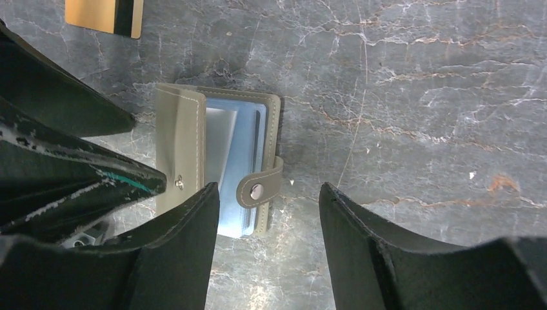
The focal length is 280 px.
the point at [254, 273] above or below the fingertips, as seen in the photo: below
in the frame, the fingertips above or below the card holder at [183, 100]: below
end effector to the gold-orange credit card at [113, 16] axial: 0.109 m
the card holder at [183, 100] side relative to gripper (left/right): left
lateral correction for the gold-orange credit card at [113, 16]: left
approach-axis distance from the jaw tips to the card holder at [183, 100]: 0.029 m
